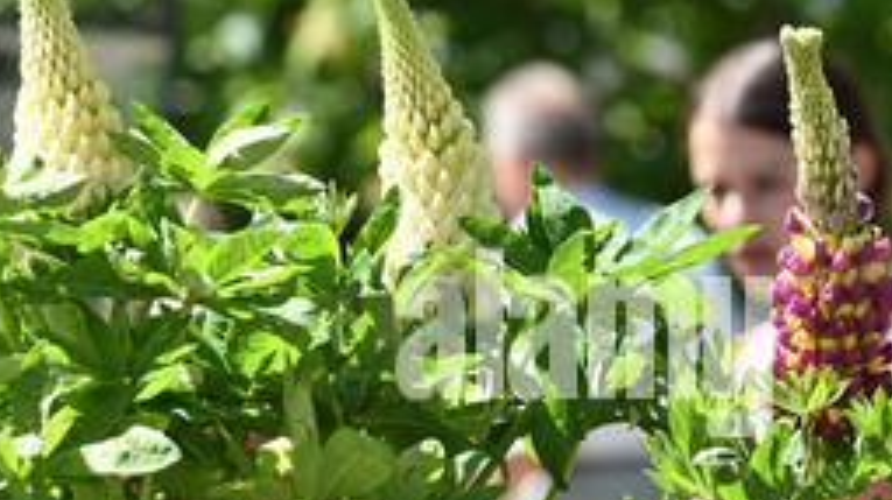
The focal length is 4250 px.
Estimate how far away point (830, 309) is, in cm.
248.9
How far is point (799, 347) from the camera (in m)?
2.49
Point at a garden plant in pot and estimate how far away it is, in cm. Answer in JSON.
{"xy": [477, 410], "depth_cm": 253.9}
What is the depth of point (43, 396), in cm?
242.1
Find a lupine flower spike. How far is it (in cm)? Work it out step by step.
Position in the image: (830, 250)
Endpoints: (806, 29), (841, 431)
Span in the image = sqrt((841 - 806)^2 + (431 - 29)^2) = 404 px
Real span: about 23.7 cm
Distance from the camera = focal length * real span / span in the image = 4250 * 23.7 / 404 = 249.3 cm
